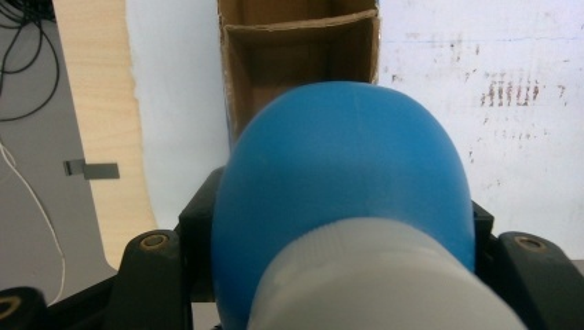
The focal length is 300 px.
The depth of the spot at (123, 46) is 35.0 cm.
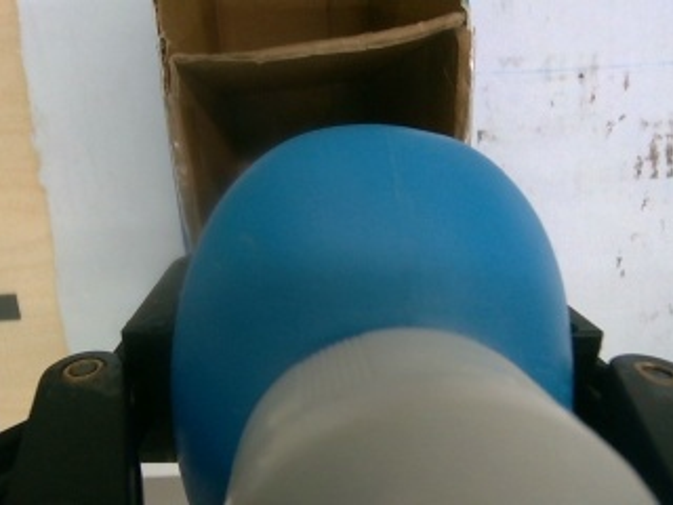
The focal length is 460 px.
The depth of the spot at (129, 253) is 32.1 cm.
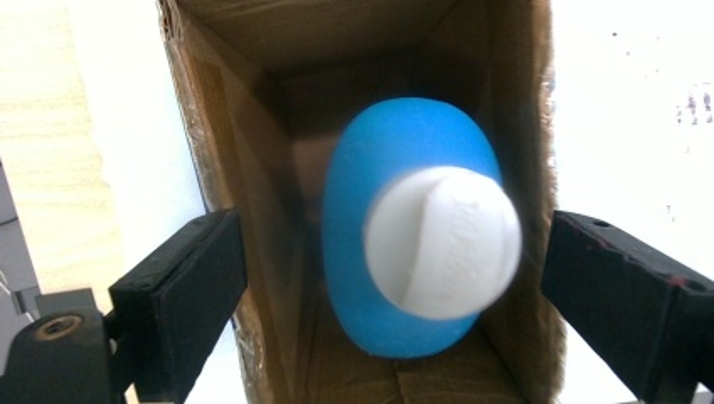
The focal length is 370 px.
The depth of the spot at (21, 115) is 27.0 cm.
